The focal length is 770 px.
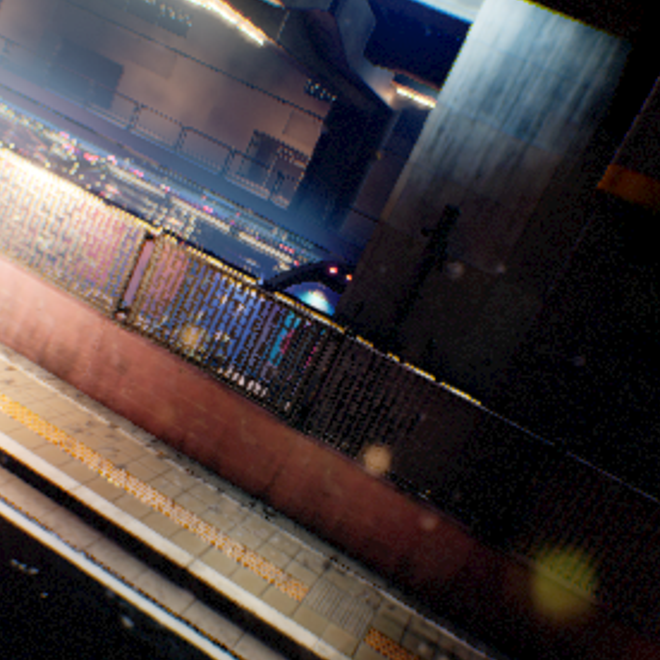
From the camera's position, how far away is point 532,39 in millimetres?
18260

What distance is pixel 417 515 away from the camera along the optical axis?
829 centimetres

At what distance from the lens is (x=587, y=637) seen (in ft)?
26.0

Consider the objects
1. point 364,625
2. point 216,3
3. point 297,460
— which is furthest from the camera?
point 216,3

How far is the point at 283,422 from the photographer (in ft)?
28.5

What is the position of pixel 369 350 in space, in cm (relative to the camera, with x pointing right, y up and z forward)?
(39, -25, 828)

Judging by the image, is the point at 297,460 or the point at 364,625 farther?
the point at 297,460

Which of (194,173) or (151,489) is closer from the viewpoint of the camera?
(151,489)

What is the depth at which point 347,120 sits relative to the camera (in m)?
40.8

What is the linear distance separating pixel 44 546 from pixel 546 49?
16012 mm

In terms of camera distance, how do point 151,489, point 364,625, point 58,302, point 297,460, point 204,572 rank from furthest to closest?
1. point 58,302
2. point 297,460
3. point 151,489
4. point 364,625
5. point 204,572

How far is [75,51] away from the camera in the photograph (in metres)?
59.9

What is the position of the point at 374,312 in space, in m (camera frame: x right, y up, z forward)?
(1.04, 0.37, 19.68)

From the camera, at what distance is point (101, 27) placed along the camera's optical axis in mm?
57260

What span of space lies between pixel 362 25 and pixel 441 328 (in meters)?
14.8

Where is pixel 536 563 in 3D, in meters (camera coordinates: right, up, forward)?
(2.11, -2.44, 7.92)

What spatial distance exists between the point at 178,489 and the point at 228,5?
18287mm

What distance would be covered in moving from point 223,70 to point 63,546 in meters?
52.2

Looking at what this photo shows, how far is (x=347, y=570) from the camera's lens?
8.29 m

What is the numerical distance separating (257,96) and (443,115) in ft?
124

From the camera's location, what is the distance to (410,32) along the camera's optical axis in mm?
30034

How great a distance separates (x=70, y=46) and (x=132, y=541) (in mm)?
60906
